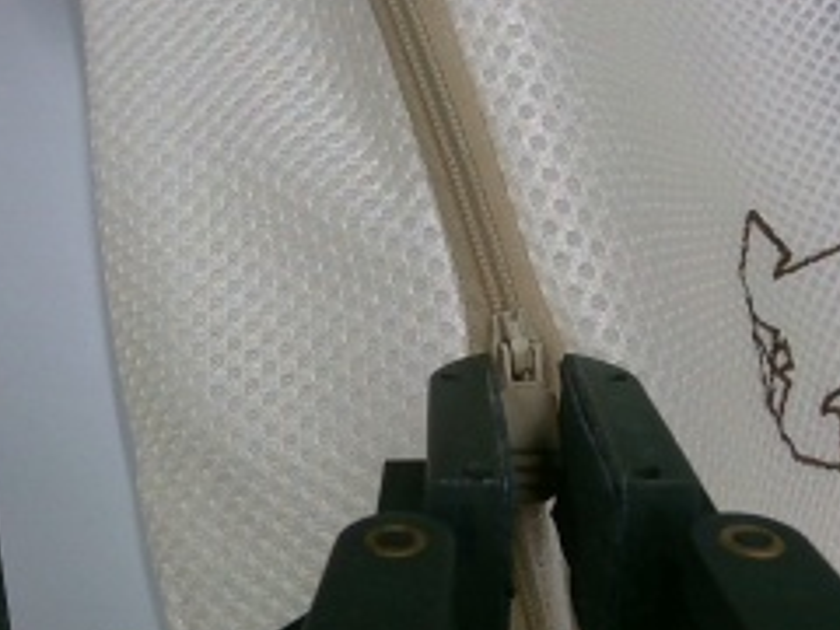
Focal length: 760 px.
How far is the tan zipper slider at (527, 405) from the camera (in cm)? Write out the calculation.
True span ≈ 2.3 cm
Edges: (514, 314), (542, 497)
Span in the image = √((542 − 514)² + (497 − 314)²) = 185 px
Depth = focal length × true span / span in the image = 760 × 2.3 / 185 = 9.4 cm
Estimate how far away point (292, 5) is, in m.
0.13
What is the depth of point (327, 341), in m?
0.11
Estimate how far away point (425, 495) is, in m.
0.08
